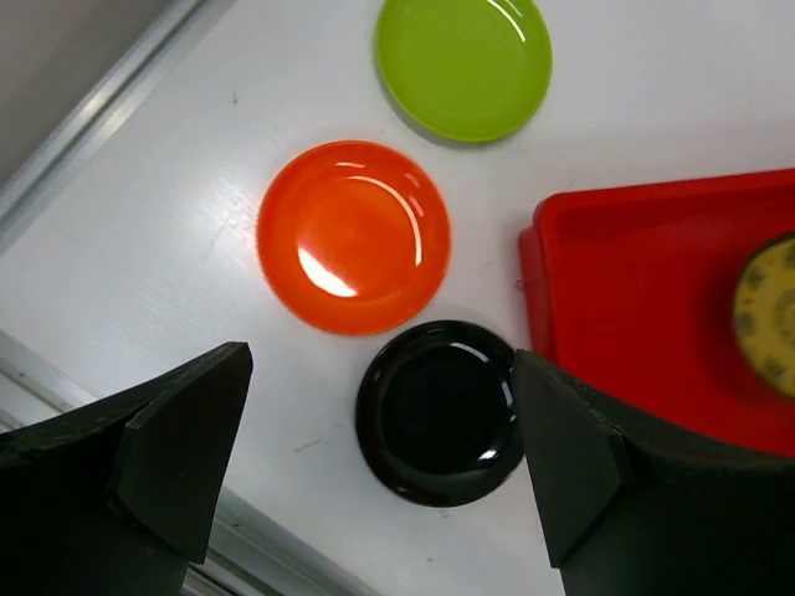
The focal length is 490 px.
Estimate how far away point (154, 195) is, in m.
0.363
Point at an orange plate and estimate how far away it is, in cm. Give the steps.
Position in the image: (354, 224)
Endpoints: (354, 140), (354, 334)
Apparent size = 334 - 140 = 194 px
Actual size: about 15.0 cm
Distance from the camera = focal length * actual size / apparent size = 490 * 15.0 / 194 = 37.9 cm
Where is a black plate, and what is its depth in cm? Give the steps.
Position in the image: (437, 431)
Endpoints: (428, 323), (446, 505)
Apparent size = sqrt((446 - 428)^2 + (505 - 323)^2) = 183 px
Actual size: about 14.6 cm
Distance from the camera = focal length * actual size / apparent size = 490 * 14.6 / 183 = 39.1 cm
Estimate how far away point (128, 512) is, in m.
0.085
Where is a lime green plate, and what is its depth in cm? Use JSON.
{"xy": [465, 65], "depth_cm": 40.4}
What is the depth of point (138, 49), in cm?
37.1
